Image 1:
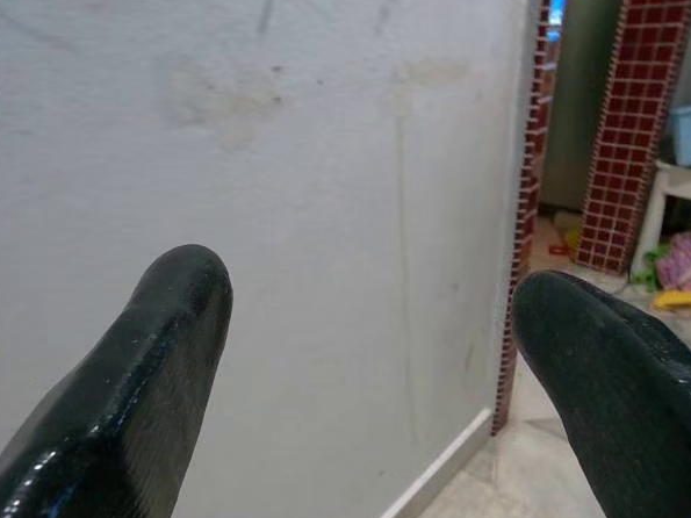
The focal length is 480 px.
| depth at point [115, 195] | 35.9 centimeters. |
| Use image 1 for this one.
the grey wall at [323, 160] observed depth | 50.0 centimeters. |
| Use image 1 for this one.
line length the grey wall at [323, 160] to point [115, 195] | 21.4 centimeters. |
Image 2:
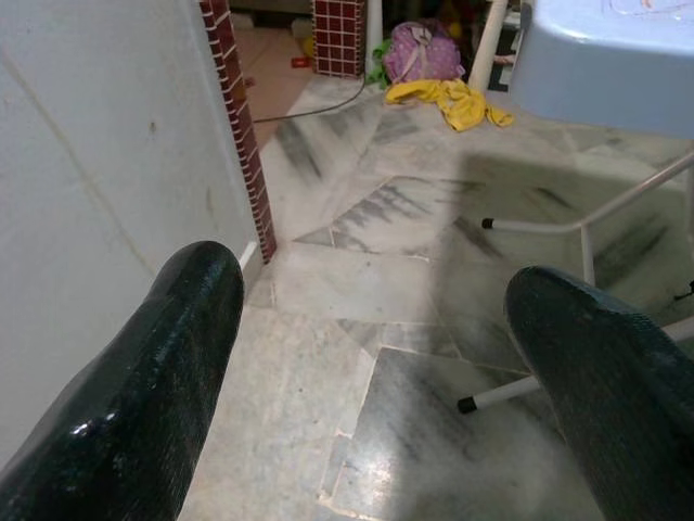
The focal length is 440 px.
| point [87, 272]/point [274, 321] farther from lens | Point [274, 321]. |
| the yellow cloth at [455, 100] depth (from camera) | 145.5 centimeters. |
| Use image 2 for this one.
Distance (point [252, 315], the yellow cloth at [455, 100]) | 98.9 centimeters. |
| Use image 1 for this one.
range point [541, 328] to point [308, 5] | 42.2 centimeters. |
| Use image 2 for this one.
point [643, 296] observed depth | 97.7 centimeters. |
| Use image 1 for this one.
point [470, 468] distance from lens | 99.8 centimeters. |
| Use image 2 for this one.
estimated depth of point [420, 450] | 78.8 centimeters. |
